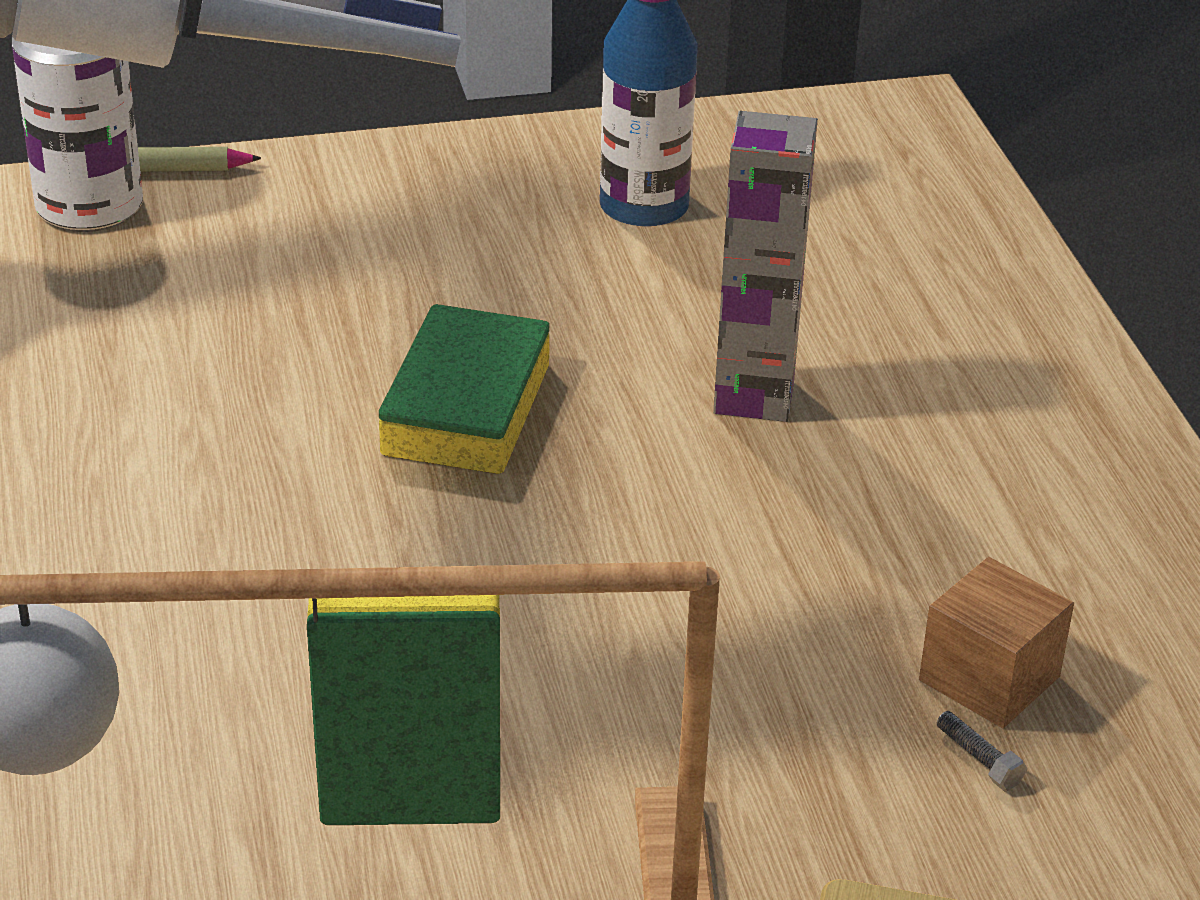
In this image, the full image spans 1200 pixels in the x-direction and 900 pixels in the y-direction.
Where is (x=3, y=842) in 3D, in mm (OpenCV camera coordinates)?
(-268, 177, 1093)

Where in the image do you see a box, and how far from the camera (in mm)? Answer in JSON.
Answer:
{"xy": [763, 264], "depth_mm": 1290}

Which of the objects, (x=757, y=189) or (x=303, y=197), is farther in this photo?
(x=303, y=197)

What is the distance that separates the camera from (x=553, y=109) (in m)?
3.256

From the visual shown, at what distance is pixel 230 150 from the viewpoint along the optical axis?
1.539 m

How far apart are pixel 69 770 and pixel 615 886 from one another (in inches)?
10.31

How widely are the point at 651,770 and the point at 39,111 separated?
580 millimetres

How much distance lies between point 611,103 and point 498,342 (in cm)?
19.7

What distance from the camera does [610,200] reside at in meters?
1.506

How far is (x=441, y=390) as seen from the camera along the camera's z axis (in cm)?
131.7

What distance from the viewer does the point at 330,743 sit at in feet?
3.194

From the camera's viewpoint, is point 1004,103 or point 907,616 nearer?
point 907,616

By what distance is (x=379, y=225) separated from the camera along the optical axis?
1.500 metres

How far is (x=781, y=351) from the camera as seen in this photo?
132.2 centimetres

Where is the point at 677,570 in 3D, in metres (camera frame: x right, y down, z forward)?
(0.030, 0.046, 0.926)

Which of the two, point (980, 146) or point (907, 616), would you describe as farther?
point (980, 146)

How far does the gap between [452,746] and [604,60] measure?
0.601m

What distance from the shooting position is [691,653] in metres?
0.950
